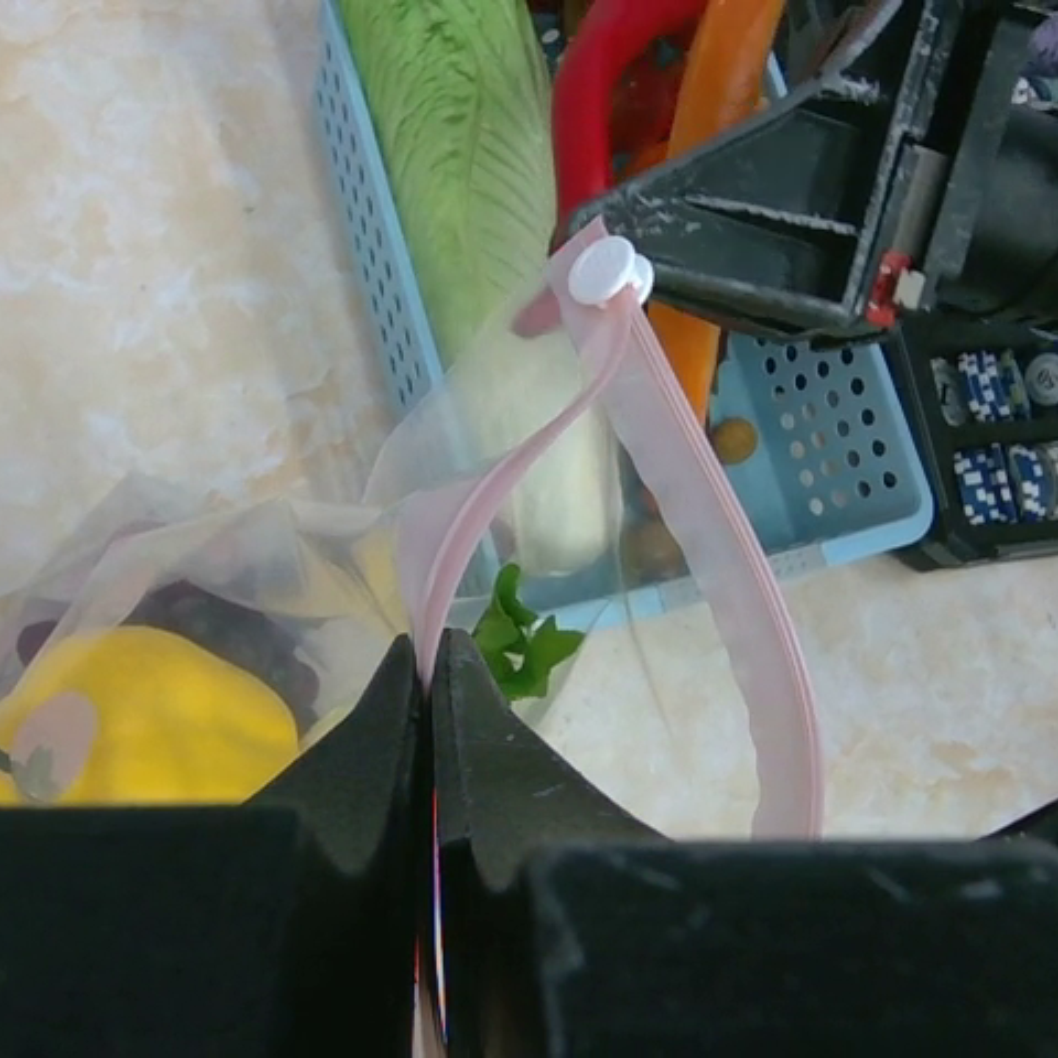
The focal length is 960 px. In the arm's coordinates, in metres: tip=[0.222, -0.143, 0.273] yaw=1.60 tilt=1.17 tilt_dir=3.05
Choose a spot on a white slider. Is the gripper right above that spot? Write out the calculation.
White slider: pixel (609, 270)
Where the gripper would land: (256, 746)
Gap right in the picture: about 0.041 m
Gap up in the picture: about 0.082 m
Picture right, in the arm's axes = (cos(yaw), sin(yaw)) = (cos(1.60), sin(1.60)) = (-0.029, 1.000)
Picture up, in the arm's axes = (-sin(yaw), cos(yaw)) = (-1.000, -0.029)
Move = gap right * picture right + gap up * picture up = 0.041 * (-0.029, 1.000) + 0.082 * (-1.000, -0.029) = (-0.083, 0.039) m
New position = tip + move = (0.222, -0.143) + (-0.083, 0.039) = (0.139, -0.104) m
Length of the move = sqrt((-0.083)^2 + 0.039^2) = 0.092 m
Lined up (within 0.02 m)? 0.092 >= 0.02, so no
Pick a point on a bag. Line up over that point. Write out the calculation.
Bag: pixel (214, 554)
Where the gripper would land: (256, 746)
Gap right in the picture: about -0.024 m
Gap up in the picture: about 0.063 m
Picture right, in the arm's axes = (cos(yaw), sin(yaw)) = (cos(1.60), sin(1.60)) = (-0.029, 1.000)
Picture up, in the arm's axes = (-sin(yaw), cos(yaw)) = (-1.000, -0.029)
Move = gap right * picture right + gap up * picture up = -0.024 * (-0.029, 1.000) + 0.063 * (-1.000, -0.029) = (-0.062, -0.026) m
New position = tip + move = (0.222, -0.143) + (-0.062, -0.026) = (0.160, -0.169) m
Length of the move = sqrt((-0.062)^2 + (-0.026)^2) = 0.067 m
Lined up before moving (within 0.02 m)? 0.067 >= 0.02, so no
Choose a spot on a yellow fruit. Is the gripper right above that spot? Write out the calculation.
Yellow fruit: pixel (133, 715)
Where the gripper would land: (256, 746)
Gap right in the picture: about -0.047 m
Gap up in the picture: about 0.000 m
Picture right, in the arm's axes = (cos(yaw), sin(yaw)) = (cos(1.60), sin(1.60)) = (-0.029, 1.000)
Picture up, in the arm's axes = (-sin(yaw), cos(yaw)) = (-1.000, -0.029)
Move = gap right * picture right + gap up * picture up = -0.047 * (-0.029, 1.000) + 0.000 * (-1.000, -0.029) = (0.001, -0.047) m
New position = tip + move = (0.222, -0.143) + (0.001, -0.047) = (0.223, -0.190) m
Length of the move = sqrt(0.001^2 + (-0.047)^2) = 0.047 m
Lined up (within 0.02 m)? 0.047 >= 0.02, so no
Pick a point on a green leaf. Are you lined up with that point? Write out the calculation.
Green leaf: pixel (521, 644)
Where the gripper would land: (256, 746)
Gap right in the picture: about 0.090 m
Gap up in the picture: about 0.035 m
Picture right, in the arm's axes = (cos(yaw), sin(yaw)) = (cos(1.60), sin(1.60)) = (-0.029, 1.000)
Picture up, in the arm's axes = (-sin(yaw), cos(yaw)) = (-1.000, -0.029)
Move = gap right * picture right + gap up * picture up = 0.090 * (-0.029, 1.000) + 0.035 * (-1.000, -0.029) = (-0.038, 0.089) m
New position = tip + move = (0.222, -0.143) + (-0.038, 0.089) = (0.184, -0.054) m
Length of the move = sqrt((-0.038)^2 + 0.089^2) = 0.097 m
Lined up (within 0.02 m)? 0.097 >= 0.02, so no
